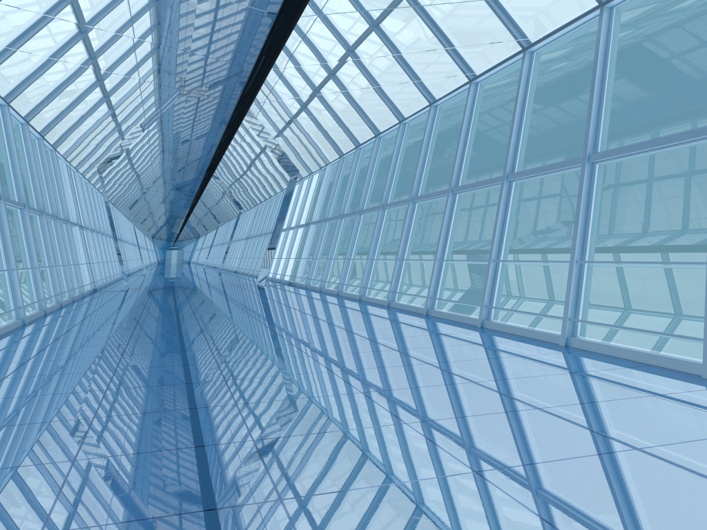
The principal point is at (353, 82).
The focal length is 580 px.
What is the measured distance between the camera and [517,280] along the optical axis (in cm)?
3628

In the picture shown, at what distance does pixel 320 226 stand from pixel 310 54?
30.2 metres

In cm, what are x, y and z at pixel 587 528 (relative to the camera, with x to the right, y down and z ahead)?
(95, 181, 237)

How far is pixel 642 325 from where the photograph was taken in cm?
4135

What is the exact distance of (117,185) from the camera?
26.3m

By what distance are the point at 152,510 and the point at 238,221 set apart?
39.2m

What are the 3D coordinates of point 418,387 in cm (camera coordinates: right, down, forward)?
(55, 256, 491)

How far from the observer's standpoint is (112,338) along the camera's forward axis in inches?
328

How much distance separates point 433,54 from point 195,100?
416 centimetres

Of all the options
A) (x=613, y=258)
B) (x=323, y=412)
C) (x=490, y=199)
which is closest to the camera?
(x=323, y=412)

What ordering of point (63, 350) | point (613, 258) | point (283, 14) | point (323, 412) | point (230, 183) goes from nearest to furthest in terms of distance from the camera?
point (323, 412), point (283, 14), point (63, 350), point (230, 183), point (613, 258)

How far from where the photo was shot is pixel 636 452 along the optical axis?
324 cm

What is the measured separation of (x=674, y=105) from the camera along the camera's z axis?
4831cm

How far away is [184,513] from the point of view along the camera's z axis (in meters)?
2.60

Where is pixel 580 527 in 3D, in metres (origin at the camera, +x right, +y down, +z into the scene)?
(0.93, 1.82, 2.39)

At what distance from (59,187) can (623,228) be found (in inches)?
1527

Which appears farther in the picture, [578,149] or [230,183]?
[578,149]

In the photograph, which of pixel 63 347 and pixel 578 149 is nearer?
pixel 63 347

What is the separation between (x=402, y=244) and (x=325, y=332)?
4.57 metres

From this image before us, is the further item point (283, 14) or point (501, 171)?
point (501, 171)

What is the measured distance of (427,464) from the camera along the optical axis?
313 cm

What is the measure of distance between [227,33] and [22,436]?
4.34 meters

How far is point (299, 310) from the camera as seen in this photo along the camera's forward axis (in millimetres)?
11920
